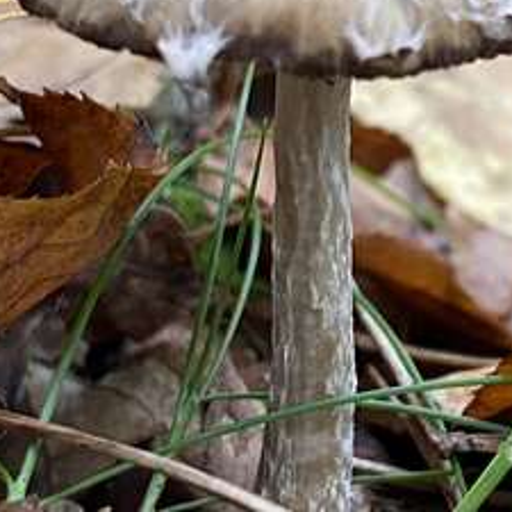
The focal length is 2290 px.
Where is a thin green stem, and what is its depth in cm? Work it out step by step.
Location: (89, 306)
Edges: (7, 497), (212, 142)
Span in the image = √((212 − 7)² + (497 − 142)²) = 410 px
Physical span ≈ 3.4 cm
Distance from the camera = focal length × physical span ÷ span in the image = 2290 × 3.4 ÷ 410 = 19.0 cm
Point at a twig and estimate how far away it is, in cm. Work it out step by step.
Location: (413, 422)
Edges: (365, 310), (456, 501)
Span in the image = √((456 − 365)² + (501 − 310)²) = 212 px
Physical span ≈ 1.8 cm
Distance from the camera = focal length × physical span ÷ span in the image = 2290 × 1.8 ÷ 212 = 19.4 cm
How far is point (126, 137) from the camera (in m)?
0.188
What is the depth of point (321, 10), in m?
0.152
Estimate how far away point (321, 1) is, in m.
0.152
